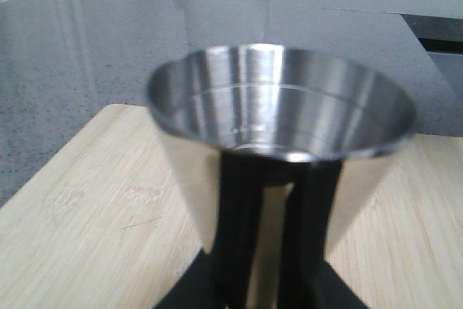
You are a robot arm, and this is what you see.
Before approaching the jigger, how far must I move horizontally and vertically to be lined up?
Right: 0.2 in, up: 1.6 in
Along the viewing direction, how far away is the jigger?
Around 3.9 in
